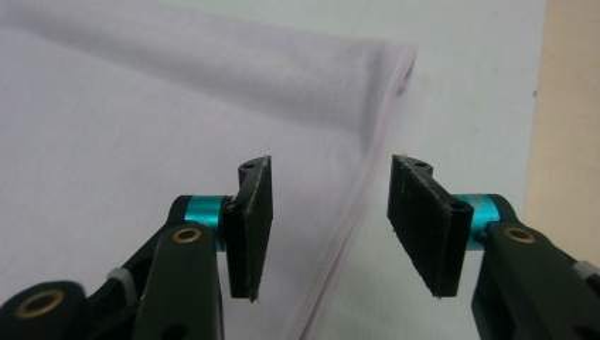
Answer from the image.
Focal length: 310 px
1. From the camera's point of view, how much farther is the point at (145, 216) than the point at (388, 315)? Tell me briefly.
I'd say 0.033m.
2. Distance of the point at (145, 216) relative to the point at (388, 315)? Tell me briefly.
Close to 0.127m.
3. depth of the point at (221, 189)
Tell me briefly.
0.164m or so.
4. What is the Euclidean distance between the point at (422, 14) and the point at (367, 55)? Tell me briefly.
They're about 0.065m apart.
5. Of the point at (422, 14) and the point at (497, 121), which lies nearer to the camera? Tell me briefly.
Should be the point at (497, 121).
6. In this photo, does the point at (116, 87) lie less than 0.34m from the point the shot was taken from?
Yep
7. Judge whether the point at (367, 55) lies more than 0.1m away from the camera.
Yep
